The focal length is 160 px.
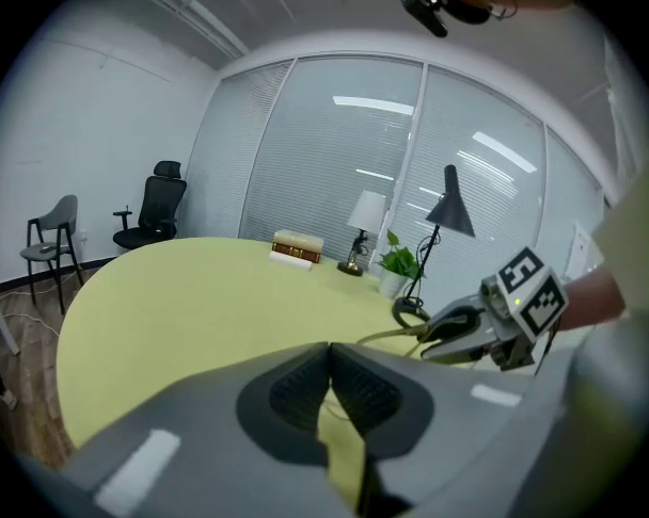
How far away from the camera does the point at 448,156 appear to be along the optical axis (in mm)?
750

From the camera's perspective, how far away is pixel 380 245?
37.51 inches

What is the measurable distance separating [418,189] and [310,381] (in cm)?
108.4

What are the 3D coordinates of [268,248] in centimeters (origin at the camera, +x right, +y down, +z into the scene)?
(-27.2, -5.0, 75.4)

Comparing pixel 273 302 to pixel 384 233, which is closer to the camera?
pixel 273 302

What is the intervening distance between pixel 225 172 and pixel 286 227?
86.9 cm

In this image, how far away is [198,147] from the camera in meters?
1.34

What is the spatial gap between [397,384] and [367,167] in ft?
3.57

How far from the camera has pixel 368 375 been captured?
7.0 cm

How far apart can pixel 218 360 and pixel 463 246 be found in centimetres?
117.5

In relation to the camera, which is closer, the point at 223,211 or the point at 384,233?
the point at 384,233

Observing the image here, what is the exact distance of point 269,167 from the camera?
1106mm

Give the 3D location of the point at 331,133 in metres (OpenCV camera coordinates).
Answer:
(0.047, -0.859, 0.938)

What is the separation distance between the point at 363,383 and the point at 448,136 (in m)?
1.32

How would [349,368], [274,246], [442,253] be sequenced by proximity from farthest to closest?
[442,253]
[274,246]
[349,368]

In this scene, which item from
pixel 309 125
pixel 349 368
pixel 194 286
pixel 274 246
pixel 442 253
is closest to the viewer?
pixel 349 368

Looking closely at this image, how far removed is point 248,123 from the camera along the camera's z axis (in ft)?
3.64

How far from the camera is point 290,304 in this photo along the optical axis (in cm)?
34.9

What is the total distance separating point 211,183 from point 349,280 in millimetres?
1622

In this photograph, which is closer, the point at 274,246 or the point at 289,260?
the point at 289,260

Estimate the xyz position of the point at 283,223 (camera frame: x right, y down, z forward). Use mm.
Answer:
(-298, -261, 1133)

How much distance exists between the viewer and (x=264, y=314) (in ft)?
0.94

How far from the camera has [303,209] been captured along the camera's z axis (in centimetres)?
107.3
